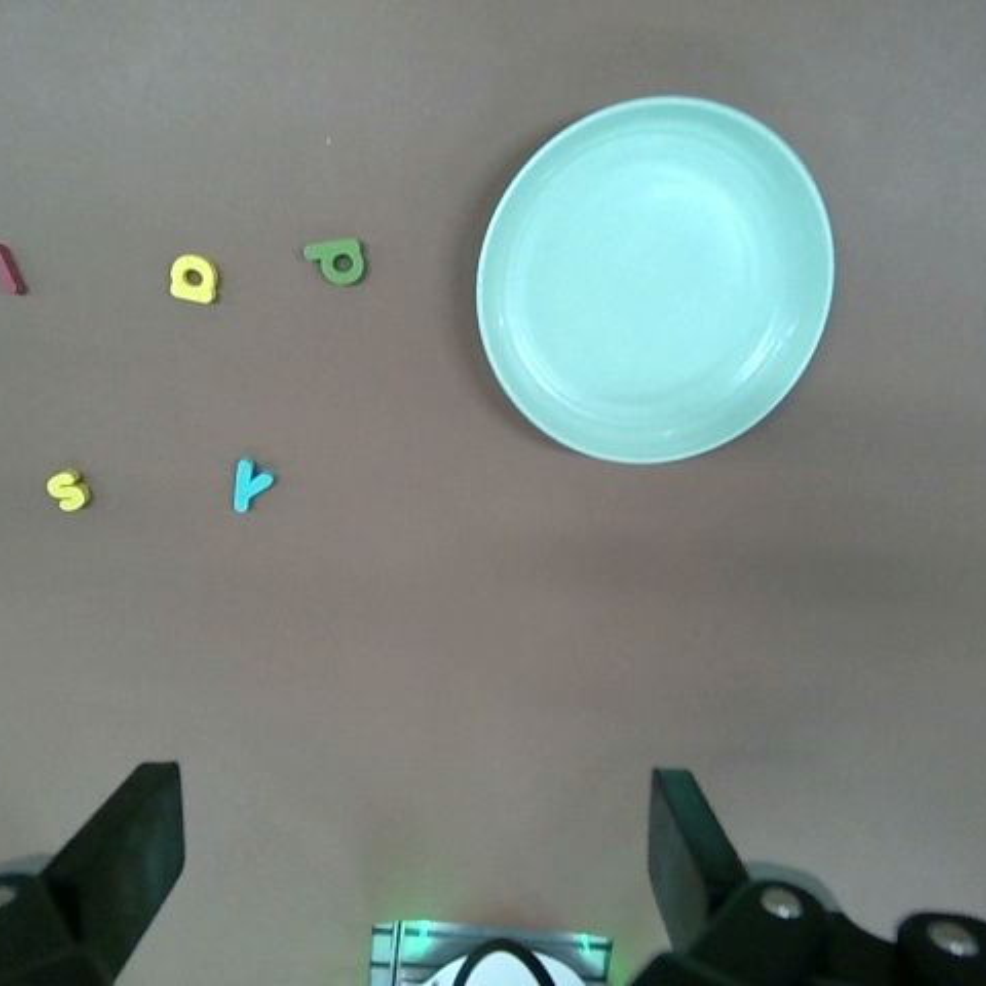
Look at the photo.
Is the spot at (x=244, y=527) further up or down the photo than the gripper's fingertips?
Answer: The spot at (x=244, y=527) is further up in the photo.
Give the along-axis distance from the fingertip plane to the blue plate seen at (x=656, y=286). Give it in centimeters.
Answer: The blue plate seen at (x=656, y=286): 31.4 centimeters.
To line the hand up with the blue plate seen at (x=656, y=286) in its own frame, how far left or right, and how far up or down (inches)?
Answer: Shift 4.7 inches right and 5.7 inches up.
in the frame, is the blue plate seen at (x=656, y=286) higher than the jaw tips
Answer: Yes.
